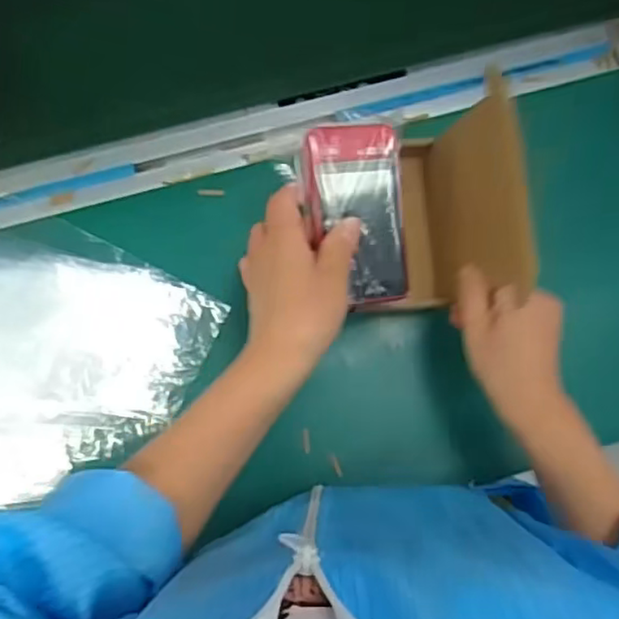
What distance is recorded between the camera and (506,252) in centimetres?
43.6

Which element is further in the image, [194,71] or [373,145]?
[194,71]

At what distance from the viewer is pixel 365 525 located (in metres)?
0.32

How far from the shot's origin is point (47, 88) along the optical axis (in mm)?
833

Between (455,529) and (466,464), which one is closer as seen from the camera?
(455,529)

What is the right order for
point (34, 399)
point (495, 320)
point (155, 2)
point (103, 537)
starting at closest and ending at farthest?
point (103, 537)
point (495, 320)
point (34, 399)
point (155, 2)

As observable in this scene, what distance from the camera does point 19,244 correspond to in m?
0.51

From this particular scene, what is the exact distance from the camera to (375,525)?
31.8 cm

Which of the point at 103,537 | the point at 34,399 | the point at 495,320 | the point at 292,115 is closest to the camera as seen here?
the point at 103,537

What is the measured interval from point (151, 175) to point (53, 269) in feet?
0.35

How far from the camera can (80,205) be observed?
51.8cm

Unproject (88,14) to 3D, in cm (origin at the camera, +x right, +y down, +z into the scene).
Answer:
(-28.3, -37.7, 82.9)

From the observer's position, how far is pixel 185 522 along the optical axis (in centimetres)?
35.1

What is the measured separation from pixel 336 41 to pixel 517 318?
607 millimetres

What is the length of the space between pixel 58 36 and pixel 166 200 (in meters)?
0.44

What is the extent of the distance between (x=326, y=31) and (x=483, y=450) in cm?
61.4

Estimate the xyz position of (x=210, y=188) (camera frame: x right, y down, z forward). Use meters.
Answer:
(-0.081, -0.099, 0.532)

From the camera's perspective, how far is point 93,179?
0.52m

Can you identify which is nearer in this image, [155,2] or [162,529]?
[162,529]

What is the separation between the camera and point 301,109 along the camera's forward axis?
0.55 metres

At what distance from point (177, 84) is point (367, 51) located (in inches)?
10.52

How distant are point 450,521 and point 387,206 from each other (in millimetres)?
204

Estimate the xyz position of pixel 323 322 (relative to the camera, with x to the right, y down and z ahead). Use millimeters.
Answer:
(9, 8, 391)
